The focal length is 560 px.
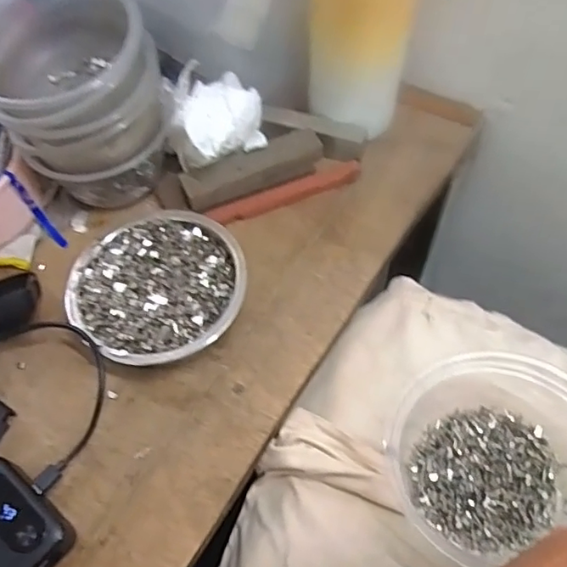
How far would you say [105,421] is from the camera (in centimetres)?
36.1

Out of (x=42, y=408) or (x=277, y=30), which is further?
(x=277, y=30)

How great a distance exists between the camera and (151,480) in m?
0.336

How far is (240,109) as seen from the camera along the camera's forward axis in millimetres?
426

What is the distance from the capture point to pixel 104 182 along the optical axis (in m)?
0.420

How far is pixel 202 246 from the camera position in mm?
410

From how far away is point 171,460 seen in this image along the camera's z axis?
1.125 ft

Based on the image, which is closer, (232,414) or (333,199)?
(232,414)

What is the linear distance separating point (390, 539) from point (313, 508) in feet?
0.168

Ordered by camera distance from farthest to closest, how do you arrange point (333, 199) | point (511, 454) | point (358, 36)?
1. point (333, 199)
2. point (358, 36)
3. point (511, 454)

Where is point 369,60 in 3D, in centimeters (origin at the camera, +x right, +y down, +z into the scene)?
(6.1, -15.8, 42.7)

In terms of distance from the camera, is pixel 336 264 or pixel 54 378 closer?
pixel 54 378

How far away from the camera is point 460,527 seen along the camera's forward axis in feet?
1.106

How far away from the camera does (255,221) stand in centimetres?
44.5

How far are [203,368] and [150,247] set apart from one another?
0.098m

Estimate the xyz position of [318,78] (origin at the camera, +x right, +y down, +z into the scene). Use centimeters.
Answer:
(2.6, -15.8, 45.9)

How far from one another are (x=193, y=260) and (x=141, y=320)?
59mm

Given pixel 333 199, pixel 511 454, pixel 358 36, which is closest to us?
pixel 511 454

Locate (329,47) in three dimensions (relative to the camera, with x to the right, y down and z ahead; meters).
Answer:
(0.032, -0.170, 0.431)

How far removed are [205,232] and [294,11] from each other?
0.177 m

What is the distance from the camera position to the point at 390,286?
459 mm

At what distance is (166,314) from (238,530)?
0.158 meters

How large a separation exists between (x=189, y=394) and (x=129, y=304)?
0.246 feet
